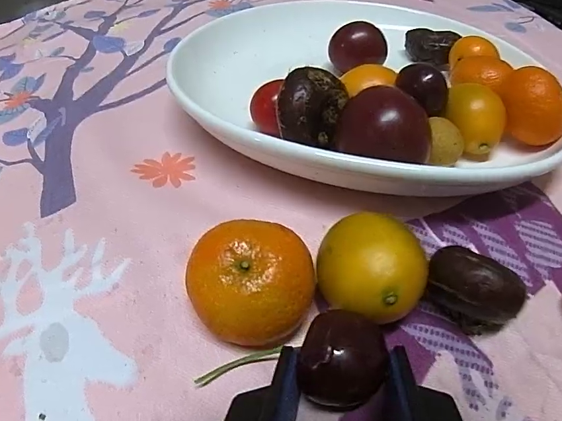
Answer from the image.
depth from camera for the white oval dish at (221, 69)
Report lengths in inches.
9.5 in
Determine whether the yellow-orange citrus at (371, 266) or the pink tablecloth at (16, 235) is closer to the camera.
The yellow-orange citrus
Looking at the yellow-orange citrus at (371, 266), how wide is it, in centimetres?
3.6 cm
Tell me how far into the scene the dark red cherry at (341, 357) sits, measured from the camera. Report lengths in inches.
4.4 in
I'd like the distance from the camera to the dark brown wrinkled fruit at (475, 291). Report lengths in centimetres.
12.7 cm
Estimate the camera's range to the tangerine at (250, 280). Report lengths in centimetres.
11.9 cm
